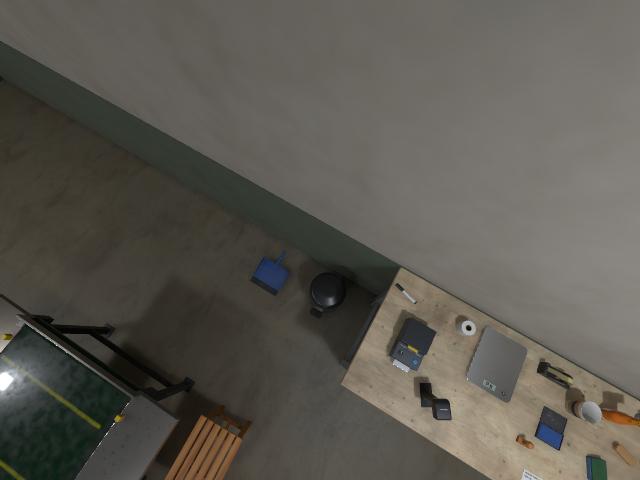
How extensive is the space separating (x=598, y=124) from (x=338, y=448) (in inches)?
91.91

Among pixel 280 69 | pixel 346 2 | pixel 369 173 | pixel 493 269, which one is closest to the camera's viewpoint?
pixel 346 2

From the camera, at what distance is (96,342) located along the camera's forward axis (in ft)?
7.599

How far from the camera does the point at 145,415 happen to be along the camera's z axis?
151.9 centimetres

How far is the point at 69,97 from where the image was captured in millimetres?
2276

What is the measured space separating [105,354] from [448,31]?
2.778 m

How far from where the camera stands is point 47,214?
2596 millimetres

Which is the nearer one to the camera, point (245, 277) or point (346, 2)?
point (346, 2)

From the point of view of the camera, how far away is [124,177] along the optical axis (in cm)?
271.8

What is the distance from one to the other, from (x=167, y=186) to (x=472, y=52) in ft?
8.795

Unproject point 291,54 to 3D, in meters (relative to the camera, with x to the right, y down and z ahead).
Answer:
(-0.070, -0.459, 0.775)

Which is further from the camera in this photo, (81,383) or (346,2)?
(81,383)

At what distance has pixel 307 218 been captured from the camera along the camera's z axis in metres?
1.776

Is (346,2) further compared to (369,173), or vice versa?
(369,173)

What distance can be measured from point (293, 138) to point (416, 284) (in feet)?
3.184

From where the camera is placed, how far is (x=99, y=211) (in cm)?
261.9

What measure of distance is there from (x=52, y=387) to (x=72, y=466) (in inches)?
14.81

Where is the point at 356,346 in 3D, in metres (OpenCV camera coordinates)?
(0.250, 0.730, 2.149)

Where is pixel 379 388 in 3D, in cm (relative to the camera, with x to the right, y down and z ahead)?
(27.7, 69.1, 146.0)

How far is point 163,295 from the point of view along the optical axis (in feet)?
7.981

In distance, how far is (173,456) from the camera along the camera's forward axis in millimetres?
2119

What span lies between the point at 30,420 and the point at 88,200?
1.752 meters

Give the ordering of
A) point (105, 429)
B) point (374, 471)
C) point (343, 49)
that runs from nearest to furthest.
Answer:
point (343, 49) < point (105, 429) < point (374, 471)
